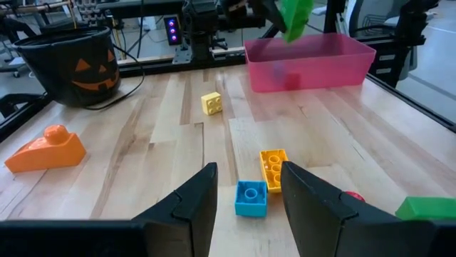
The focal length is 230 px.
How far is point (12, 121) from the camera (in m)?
0.434
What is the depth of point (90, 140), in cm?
38.4
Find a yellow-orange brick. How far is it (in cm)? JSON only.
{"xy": [273, 169], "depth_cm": 26.8}
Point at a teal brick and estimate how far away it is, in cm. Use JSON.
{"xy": [251, 198], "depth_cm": 23.6}
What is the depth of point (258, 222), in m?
0.237
